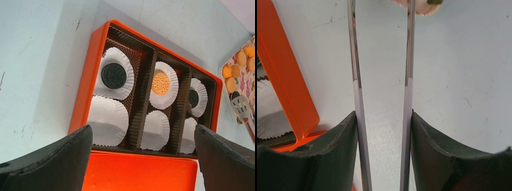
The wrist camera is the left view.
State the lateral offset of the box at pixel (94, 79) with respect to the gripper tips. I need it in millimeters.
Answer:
left: 69 mm
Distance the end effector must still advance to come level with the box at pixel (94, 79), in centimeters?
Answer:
approx. 11.8 cm
